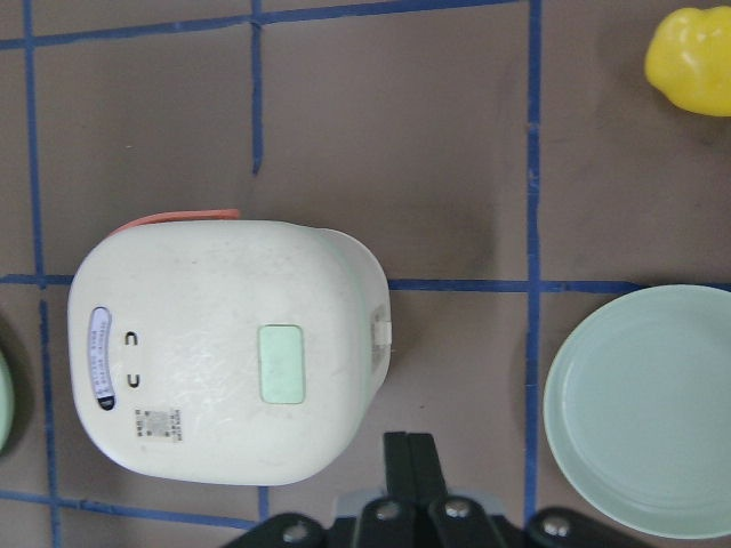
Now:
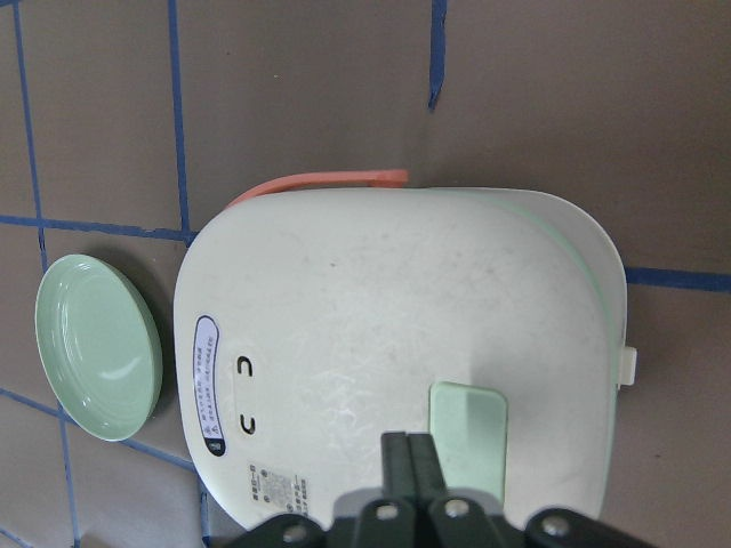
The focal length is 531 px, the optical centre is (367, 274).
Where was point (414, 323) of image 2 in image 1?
[247, 292]
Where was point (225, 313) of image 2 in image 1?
[116, 303]
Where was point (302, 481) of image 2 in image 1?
[176, 411]
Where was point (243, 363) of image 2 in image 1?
[130, 337]
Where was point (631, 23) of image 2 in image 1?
[379, 124]
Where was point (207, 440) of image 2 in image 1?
[99, 399]
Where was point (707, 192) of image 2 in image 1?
[431, 228]
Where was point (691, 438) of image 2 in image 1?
[439, 389]
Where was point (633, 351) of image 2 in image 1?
[389, 323]
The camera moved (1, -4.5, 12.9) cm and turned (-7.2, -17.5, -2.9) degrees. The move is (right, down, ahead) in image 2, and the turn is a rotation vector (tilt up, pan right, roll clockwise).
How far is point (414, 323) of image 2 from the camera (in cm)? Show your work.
In image 1: (247, 292)
Lens distortion: small
Without the rotation = (247, 292) rotated by (7.2, 17.5, 2.9) degrees = (412, 223)
Shift in y = 223 - 323 = -100 px
Pixels from centre = 223 - 274 = -51 px
Depth = (focal length * move down - pixels from centre * move ahead) / shift = (531 * (-4.5) - (-51) * 12.9) / (-100) = (-2389.5 - (-657.9)) / (-100) = -1731.6 / (-100) = 17.3 cm
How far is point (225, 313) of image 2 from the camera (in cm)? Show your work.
In image 1: (116, 303)
Lens distortion: small
Without the rotation = (116, 303) rotated by (7.2, 17.5, 2.9) degrees = (295, 228)
Shift in y = 228 - 313 = -85 px
Pixels from centre = 228 - 274 = -46 px
Depth = (focal length * move down - pixels from centre * move ahead) / shift = (531 * (-4.5) - (-46) * 12.9) / (-85) = (-2389.5 - (-593.4)) / (-85) = -1796.1 / (-85) = 21.1 cm
